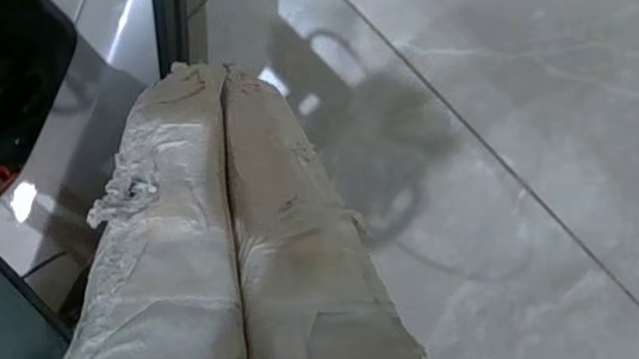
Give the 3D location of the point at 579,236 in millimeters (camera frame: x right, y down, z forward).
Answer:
(238, 52, 798)

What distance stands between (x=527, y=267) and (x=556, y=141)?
0.13m

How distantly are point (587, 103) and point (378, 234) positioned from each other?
23.0 cm

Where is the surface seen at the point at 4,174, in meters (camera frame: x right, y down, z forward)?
(-0.280, -0.003, 0.651)

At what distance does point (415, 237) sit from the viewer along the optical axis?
823 millimetres

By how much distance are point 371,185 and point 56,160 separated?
1.132 ft

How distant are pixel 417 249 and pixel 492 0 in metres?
0.26

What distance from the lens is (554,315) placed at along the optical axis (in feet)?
2.71

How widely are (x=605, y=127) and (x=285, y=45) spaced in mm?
300

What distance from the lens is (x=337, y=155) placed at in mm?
812

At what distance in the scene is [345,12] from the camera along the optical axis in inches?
30.08

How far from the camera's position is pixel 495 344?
2.769ft

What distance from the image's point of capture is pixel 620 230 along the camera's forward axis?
0.79 metres

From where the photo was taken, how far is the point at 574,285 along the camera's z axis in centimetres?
81.4

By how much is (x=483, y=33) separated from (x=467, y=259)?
0.735ft

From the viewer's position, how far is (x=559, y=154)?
779 mm

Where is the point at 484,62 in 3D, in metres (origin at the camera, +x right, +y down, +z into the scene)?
(0.149, -0.110, 0.762)

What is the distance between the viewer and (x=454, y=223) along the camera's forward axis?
812 mm
